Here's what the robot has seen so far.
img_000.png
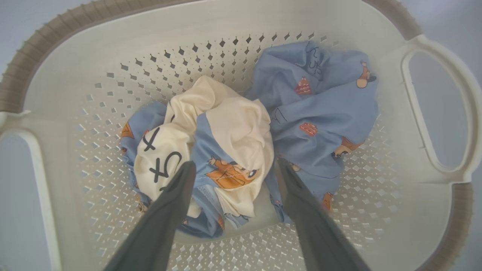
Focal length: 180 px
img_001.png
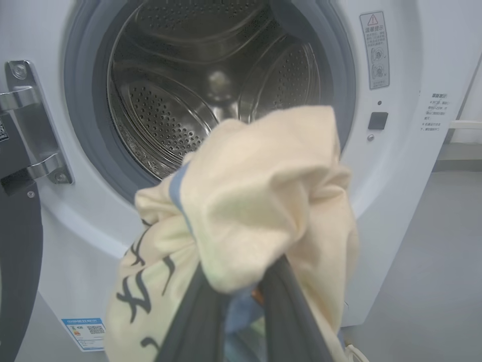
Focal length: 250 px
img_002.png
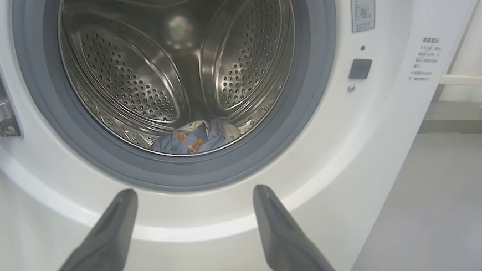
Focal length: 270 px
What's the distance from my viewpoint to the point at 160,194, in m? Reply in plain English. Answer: The depth is 0.361m.
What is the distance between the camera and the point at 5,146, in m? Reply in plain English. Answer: 0.283m, roughly.
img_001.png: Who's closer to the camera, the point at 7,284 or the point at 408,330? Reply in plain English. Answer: The point at 7,284, it seems.
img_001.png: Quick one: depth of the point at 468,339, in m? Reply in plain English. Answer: Depth: 0.494m.
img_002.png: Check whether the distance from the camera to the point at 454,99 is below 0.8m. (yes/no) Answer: No
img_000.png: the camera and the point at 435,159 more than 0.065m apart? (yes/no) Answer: Yes
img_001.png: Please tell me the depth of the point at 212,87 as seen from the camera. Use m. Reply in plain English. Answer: Depth: 0.612m.
